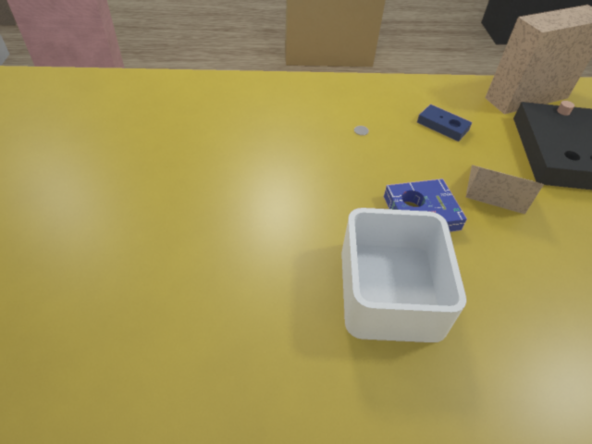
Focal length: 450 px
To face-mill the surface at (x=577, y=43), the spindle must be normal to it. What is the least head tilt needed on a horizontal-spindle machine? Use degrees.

0°

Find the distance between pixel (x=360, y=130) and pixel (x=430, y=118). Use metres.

0.093 m

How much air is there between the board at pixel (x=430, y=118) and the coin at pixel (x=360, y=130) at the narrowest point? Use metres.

0.070 m

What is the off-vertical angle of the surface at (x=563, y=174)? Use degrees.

0°

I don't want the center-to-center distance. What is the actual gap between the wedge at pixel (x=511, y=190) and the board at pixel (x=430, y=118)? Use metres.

0.044 m

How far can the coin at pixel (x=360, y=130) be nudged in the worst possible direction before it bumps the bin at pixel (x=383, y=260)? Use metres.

0.176 m

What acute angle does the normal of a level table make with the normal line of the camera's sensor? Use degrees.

41°

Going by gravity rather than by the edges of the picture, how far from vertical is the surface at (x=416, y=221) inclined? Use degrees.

0°

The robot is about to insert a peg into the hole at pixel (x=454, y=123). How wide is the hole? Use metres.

0.016 m

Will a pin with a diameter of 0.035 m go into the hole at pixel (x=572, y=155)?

no

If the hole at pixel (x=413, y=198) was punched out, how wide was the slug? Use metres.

0.025 m

